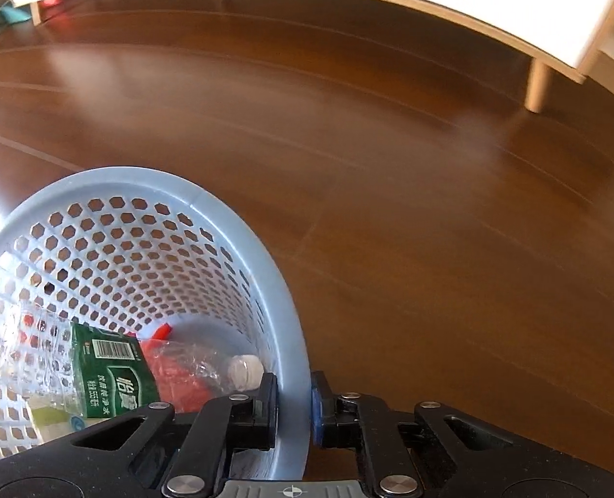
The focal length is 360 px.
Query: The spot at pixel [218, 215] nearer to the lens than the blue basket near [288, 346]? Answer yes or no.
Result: No
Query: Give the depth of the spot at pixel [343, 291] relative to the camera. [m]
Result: ~0.382 m
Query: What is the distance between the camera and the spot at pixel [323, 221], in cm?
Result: ~42.2 cm
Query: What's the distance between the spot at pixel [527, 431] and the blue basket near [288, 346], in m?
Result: ~0.347 m
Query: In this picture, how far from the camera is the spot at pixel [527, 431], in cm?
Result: ~30.3 cm
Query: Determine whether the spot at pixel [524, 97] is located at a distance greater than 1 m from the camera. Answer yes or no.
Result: No
